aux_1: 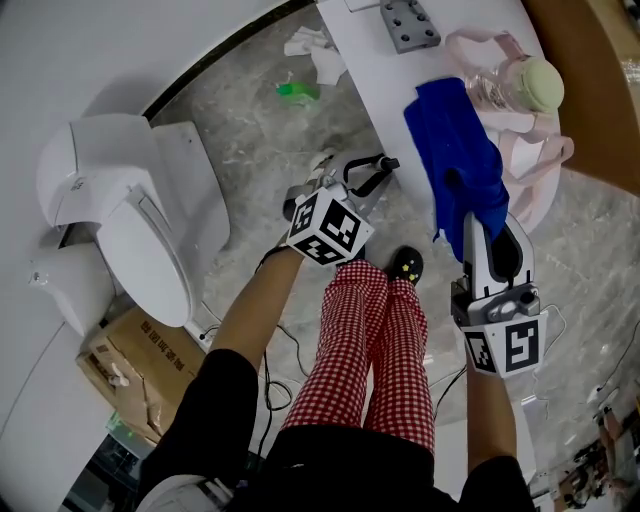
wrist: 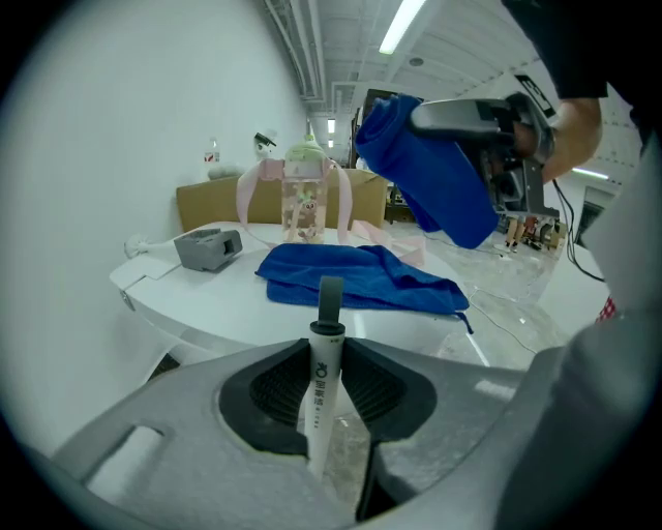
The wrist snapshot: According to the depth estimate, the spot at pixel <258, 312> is 157 millimetres from the camera.
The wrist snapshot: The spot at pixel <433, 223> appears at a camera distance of 149 millimetres.
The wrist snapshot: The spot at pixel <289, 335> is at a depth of 138 millimetres.
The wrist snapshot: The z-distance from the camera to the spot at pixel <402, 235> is 2112 millimetres.
